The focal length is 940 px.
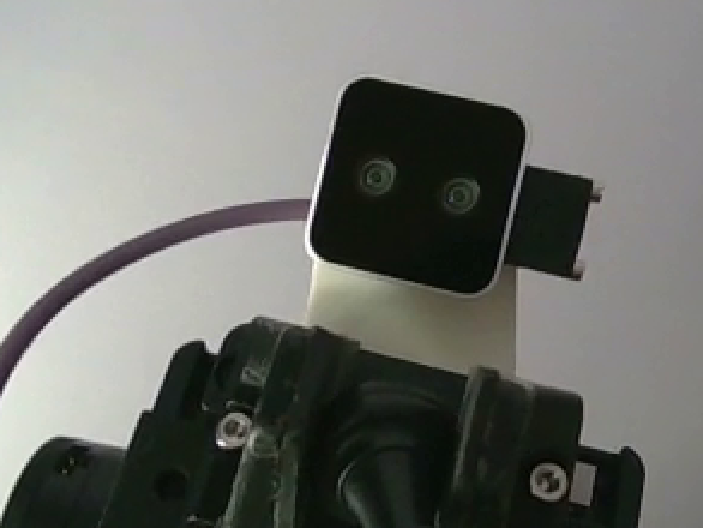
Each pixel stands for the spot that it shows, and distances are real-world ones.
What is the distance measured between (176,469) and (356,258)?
5.7 cm

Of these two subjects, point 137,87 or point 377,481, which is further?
point 137,87

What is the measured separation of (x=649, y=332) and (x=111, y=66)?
439mm

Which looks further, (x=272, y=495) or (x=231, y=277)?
(x=231, y=277)

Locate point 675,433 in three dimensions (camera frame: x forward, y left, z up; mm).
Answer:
(673, -238, -125)

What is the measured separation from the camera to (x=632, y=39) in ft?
2.24

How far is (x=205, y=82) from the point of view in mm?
694

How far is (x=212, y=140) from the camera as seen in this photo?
27.24 inches

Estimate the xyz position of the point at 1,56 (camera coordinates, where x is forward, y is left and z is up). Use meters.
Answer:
(0.700, 0.255, 0.151)

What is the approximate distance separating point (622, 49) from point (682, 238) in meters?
0.15

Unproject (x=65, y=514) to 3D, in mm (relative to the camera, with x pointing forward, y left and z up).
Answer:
(248, 74, -66)

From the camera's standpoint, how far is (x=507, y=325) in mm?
202

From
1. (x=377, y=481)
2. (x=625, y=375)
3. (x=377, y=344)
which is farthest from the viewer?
(x=625, y=375)

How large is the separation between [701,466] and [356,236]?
55.6 cm

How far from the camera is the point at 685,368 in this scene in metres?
0.67

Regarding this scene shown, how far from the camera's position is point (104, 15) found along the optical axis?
69.8 cm

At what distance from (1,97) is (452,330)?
0.58 meters

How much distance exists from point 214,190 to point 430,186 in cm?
50.4

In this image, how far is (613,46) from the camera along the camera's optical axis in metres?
0.68

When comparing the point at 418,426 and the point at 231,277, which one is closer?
the point at 418,426

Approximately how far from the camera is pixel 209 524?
16.9 cm

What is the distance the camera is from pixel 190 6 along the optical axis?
695mm

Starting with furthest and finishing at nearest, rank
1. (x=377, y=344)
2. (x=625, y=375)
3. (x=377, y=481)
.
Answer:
(x=625, y=375) → (x=377, y=344) → (x=377, y=481)
